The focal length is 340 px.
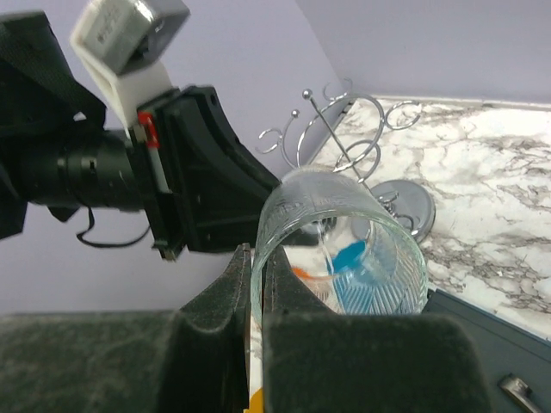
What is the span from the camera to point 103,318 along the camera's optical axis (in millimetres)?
34

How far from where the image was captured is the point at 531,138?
1.834ft

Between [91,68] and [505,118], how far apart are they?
0.677 meters

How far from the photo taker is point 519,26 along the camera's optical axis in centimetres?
50.9

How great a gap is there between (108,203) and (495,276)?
1.663 feet

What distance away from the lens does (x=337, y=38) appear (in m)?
0.765

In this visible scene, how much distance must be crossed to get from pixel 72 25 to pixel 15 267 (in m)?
0.396

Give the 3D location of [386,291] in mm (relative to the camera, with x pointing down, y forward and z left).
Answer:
(41, 168, -54)

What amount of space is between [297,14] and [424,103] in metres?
0.345

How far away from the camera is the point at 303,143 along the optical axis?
86.7cm

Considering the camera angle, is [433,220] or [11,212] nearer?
[11,212]

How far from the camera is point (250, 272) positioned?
0.115 metres

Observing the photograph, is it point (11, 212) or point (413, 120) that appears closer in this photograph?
point (11, 212)

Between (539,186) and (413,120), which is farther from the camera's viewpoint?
(413,120)

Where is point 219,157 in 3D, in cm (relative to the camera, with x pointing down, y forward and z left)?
(-3.1, 20.1, 3.5)

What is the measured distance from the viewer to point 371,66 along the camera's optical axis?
77.4 cm

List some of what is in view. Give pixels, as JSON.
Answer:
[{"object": "bowl", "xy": [297, 215]}, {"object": "bare chrome wine glass rack", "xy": [344, 129]}]

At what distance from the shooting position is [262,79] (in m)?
0.743
